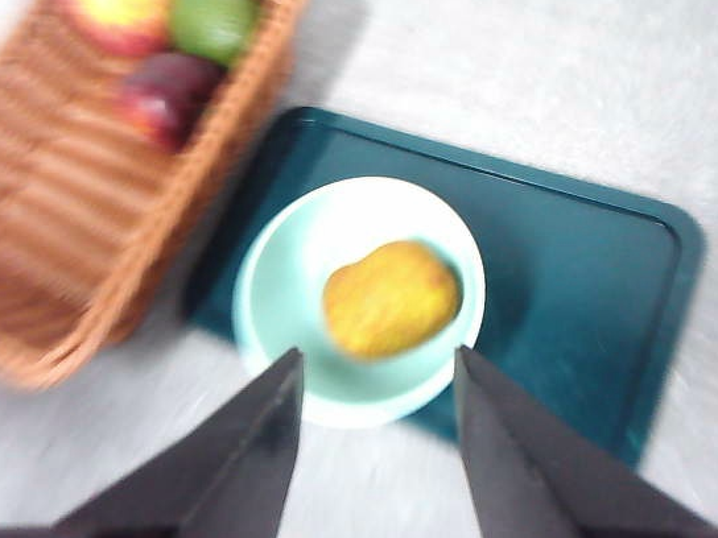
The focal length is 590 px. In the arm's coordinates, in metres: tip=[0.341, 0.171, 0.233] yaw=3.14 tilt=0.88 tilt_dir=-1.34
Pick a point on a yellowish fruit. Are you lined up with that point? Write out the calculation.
Yellowish fruit: pixel (391, 299)
Going straight down, the gripper lands at: (485, 463)
Gap right in the picture ≈ -0.033 m
Gap up in the picture ≈ 0.068 m
Picture right, in the arm's axes = (cos(yaw), sin(yaw)) = (cos(3.14), sin(3.14)) = (-1.000, 0.002)
Picture up, in the arm's axes = (-sin(yaw), cos(yaw)) = (-0.002, -1.000)
Move = gap right × picture right + gap up × picture up = -0.033 × (-1.000, 0.002) + 0.068 × (-0.002, -1.000) = (0.033, -0.068) m
New position = tip + move = (0.341, 0.171) + (0.033, -0.068) = (0.374, 0.103) m
Length of the move = √(0.033² + (-0.068)²) = 0.076 m
Lined up (within 0.02 m)? 0.076 ≥ 0.02, so no
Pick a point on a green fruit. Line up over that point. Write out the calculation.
Green fruit: pixel (214, 20)
Going straight down, the gripper lands at: (485, 463)
Gap right in the picture ≈ -0.132 m
Gap up in the picture ≈ 0.242 m
Picture right, in the arm's axes = (cos(yaw), sin(yaw)) = (cos(3.14), sin(3.14)) = (-1.000, 0.002)
Picture up, in the arm's axes = (-sin(yaw), cos(yaw)) = (-0.002, -1.000)
Move = gap right × picture right + gap up × picture up = -0.132 × (-1.000, 0.002) + 0.242 × (-0.002, -1.000) = (0.132, -0.242) m
New position = tip + move = (0.341, 0.171) + (0.132, -0.242) = (0.473, -0.071) m
Length of the move = √(0.132² + (-0.242)²) = 0.276 m
Lined up before the move (within 0.02 m)? 0.276 ≥ 0.02, so no
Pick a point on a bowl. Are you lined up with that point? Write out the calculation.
Bowl: pixel (280, 292)
Going straight down, the gripper lands at: (485, 463)
Gap right in the picture ≈ -0.095 m
Gap up in the picture ≈ 0.081 m
Picture right, in the arm's axes = (cos(yaw), sin(yaw)) = (cos(3.14), sin(3.14)) = (-1.000, 0.002)
Picture up, in the arm's axes = (-sin(yaw), cos(yaw)) = (-0.002, -1.000)
Move = gap right × picture right + gap up × picture up = -0.095 × (-1.000, 0.002) + 0.081 × (-0.002, -1.000) = (0.095, -0.081) m
New position = tip + move = (0.341, 0.171) + (0.095, -0.081) = (0.436, 0.090) m
Length of the move = √(0.095² + (-0.081)²) = 0.125 m
Lined up (within 0.02 m)? 0.125 ≥ 0.02, so no
